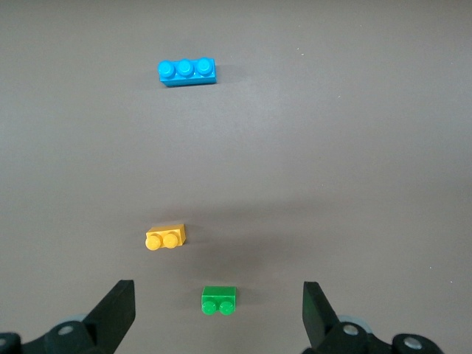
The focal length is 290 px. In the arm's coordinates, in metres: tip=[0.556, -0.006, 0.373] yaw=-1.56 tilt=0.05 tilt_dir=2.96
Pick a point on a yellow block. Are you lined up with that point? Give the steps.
Yellow block: at (161, 236)
Spot straight below the gripper: (234, 186)
Gap right in the picture ~ -0.132 m
Gap up in the picture ~ -0.081 m
Picture right, in the arm's axes = (cos(yaw), sin(yaw)) = (cos(-1.56), sin(-1.56)) = (0.011, -1.000)
Picture up, in the arm's axes = (-sin(yaw), cos(yaw)) = (1.000, 0.011)
Move = gap right * picture right + gap up * picture up = -0.132 * (0.011, -1.000) + (-0.081) * (1.000, 0.011) = (-0.082, 0.131) m
Target = tip + move = (0.556, -0.006) + (-0.082, 0.131) = (0.474, 0.125) m
Length of the move = sqrt((-0.082)**2 + 0.131**2) = 0.155 m
Lined up (within 0.02 m)? 0.155 >= 0.02, so no
